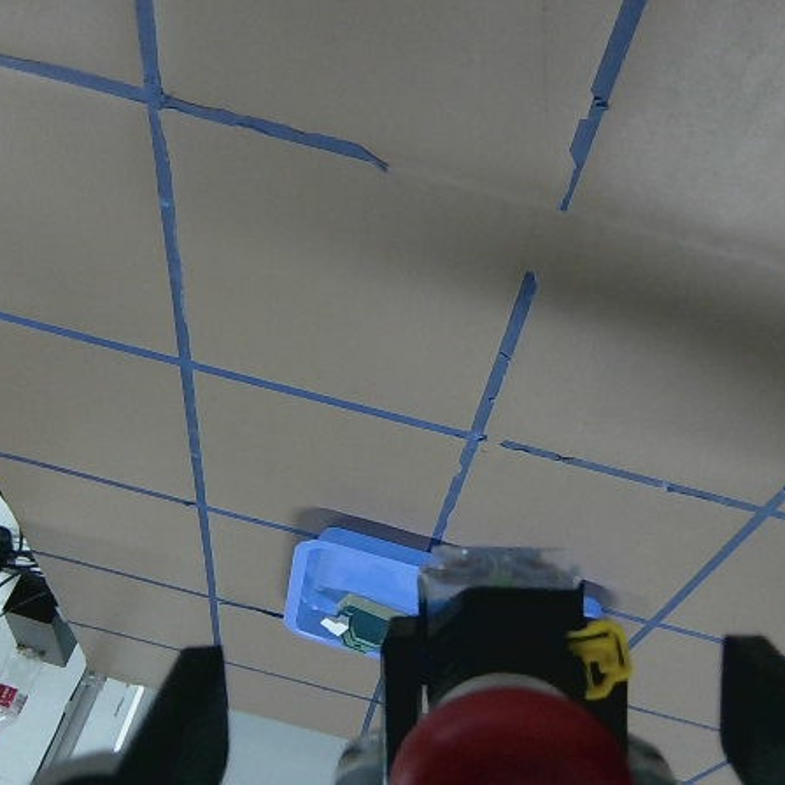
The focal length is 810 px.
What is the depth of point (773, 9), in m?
0.357
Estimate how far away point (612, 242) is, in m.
0.472
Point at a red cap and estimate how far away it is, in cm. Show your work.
Pixel: (500, 736)
Opposite edges: (407, 736), (612, 736)
Size in pixels = 612 - 407 = 205 px
Physical size ~ 3.2 cm
Depth = focal length * physical size / size in pixels = 810 * 3.2 / 205 = 12.6 cm
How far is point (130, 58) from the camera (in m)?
0.445
